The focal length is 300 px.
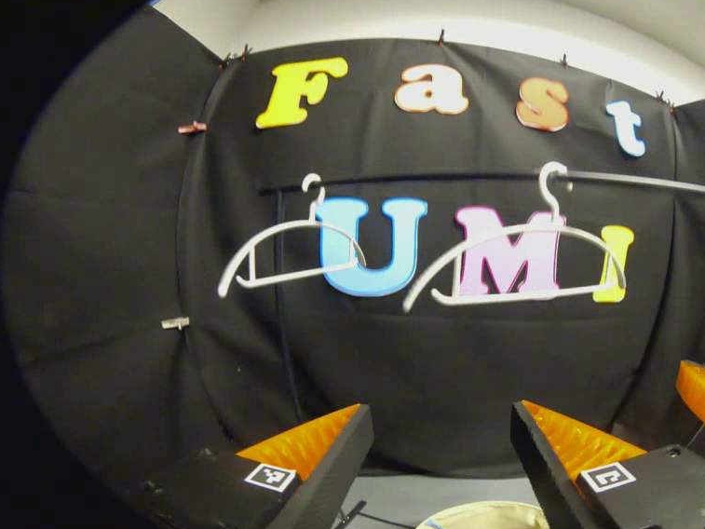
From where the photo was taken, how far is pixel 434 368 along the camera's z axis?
83.0cm

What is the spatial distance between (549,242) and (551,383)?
1.837 ft

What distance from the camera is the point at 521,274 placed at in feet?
2.544

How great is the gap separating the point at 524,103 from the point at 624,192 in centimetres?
50.0

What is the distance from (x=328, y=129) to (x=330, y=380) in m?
0.890

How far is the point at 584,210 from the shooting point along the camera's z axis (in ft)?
2.344

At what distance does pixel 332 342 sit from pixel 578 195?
943 millimetres

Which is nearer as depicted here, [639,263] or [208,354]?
[639,263]

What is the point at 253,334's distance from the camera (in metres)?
0.956

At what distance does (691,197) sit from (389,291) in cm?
122.5

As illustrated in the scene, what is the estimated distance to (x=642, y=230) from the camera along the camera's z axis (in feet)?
2.170

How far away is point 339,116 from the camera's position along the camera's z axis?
33.25 inches

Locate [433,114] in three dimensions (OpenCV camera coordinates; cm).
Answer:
(21.8, -53.5, 79.6)

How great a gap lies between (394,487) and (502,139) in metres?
1.503

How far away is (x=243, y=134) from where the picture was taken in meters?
0.899

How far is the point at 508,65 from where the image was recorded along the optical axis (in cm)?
72.9

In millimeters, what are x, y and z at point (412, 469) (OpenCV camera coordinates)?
(159, 922, 905)

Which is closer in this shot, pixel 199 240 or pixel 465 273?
pixel 465 273

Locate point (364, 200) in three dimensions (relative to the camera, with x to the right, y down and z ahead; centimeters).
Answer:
(2.9, -20.9, 85.1)

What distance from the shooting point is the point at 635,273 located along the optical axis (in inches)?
26.83
